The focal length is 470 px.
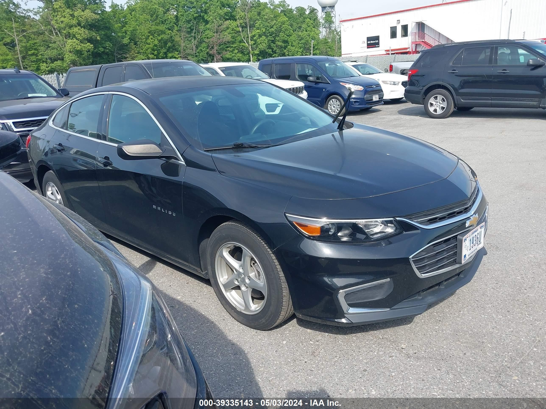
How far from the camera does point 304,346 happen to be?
9.82 ft

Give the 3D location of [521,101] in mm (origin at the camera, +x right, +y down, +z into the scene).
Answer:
(5987, -2481, 11344)

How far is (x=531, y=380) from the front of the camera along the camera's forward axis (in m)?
2.52

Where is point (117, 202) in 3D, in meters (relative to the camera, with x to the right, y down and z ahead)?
(-1.35, -0.02, 4.08)

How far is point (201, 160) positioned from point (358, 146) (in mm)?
1211

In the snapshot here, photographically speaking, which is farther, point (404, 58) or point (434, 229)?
point (404, 58)

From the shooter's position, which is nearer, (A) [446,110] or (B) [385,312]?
(B) [385,312]

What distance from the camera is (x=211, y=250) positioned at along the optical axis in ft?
10.8

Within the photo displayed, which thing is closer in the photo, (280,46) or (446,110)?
(446,110)

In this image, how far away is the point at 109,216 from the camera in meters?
4.26

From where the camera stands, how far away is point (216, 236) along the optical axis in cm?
323

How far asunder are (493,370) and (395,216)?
3.30ft

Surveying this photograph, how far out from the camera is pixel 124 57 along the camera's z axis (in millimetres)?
59500

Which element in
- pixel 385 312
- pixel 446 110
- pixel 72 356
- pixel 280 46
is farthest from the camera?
pixel 280 46

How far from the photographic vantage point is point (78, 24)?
175ft

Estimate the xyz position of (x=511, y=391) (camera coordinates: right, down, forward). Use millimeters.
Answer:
(1246, 979, 2455)

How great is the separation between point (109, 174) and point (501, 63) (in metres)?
10.8

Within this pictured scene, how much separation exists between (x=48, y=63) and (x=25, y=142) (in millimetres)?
52669

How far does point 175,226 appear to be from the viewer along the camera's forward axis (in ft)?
11.6

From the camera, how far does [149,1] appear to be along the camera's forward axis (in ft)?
242

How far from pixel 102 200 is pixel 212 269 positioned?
1.52m

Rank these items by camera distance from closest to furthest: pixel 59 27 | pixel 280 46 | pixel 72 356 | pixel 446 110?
pixel 72 356, pixel 446 110, pixel 59 27, pixel 280 46

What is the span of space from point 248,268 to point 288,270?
411 millimetres
